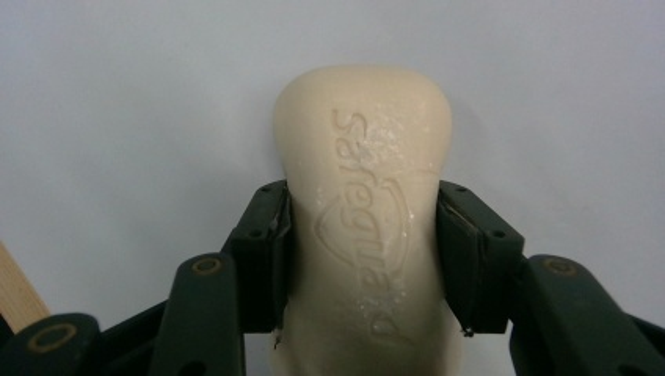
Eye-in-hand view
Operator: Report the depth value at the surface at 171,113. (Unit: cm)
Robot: 13.3 cm
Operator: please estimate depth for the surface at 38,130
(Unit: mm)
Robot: 132 mm
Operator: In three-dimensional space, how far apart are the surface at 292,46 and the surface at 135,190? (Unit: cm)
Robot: 8.3 cm
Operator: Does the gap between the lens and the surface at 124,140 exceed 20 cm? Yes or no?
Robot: no
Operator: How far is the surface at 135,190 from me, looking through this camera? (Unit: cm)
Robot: 13.1 cm
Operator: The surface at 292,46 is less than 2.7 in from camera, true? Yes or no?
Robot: no
